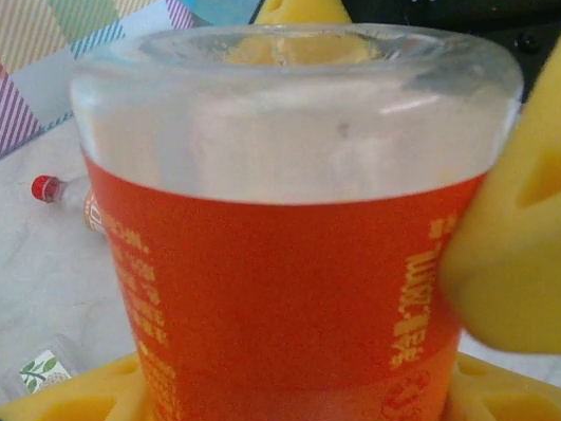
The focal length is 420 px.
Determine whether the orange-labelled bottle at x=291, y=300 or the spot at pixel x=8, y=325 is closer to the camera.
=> Closer: the orange-labelled bottle at x=291, y=300
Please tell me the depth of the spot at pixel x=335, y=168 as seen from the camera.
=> 0.040 meters or so.
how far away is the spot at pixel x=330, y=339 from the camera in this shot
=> I'd say 0.049 meters.
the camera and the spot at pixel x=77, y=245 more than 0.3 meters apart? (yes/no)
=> yes
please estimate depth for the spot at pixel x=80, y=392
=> 0.071 meters.
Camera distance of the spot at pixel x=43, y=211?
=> 0.508 meters or so.
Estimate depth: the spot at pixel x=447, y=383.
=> Around 0.066 meters.
